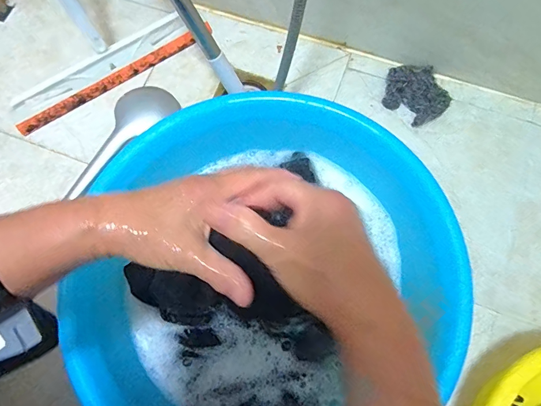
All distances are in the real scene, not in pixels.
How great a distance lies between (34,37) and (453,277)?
733 millimetres

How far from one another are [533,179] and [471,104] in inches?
5.74

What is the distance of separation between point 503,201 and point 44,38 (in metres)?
0.778

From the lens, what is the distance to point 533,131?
592mm

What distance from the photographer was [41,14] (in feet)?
2.170

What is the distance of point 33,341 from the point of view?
22.7cm

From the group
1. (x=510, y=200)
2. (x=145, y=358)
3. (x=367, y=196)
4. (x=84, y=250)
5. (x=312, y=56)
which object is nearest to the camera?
(x=84, y=250)

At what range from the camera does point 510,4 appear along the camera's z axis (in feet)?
1.628

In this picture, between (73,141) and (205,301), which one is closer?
(205,301)

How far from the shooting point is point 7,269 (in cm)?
23.6

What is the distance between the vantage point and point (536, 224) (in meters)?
0.549

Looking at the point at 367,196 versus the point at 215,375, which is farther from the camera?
the point at 367,196

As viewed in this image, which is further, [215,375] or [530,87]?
[530,87]

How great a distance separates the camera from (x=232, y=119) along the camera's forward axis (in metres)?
0.460

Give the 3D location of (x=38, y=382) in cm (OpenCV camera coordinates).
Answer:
(-30.1, 23.3, 50.1)

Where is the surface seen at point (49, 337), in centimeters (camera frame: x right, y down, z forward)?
(-13.7, 8.3, 23.9)

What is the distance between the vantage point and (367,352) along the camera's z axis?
0.199 m

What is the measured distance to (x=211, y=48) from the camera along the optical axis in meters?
0.509

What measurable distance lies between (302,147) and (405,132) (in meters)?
0.206

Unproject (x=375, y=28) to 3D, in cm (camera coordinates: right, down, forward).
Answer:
(15.9, -26.4, 58.3)

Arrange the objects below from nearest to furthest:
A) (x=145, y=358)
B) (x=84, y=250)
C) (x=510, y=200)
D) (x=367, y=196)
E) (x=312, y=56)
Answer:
(x=84, y=250) → (x=145, y=358) → (x=367, y=196) → (x=510, y=200) → (x=312, y=56)

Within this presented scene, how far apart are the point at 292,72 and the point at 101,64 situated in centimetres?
30.0

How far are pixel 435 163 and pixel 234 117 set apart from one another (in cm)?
31.8
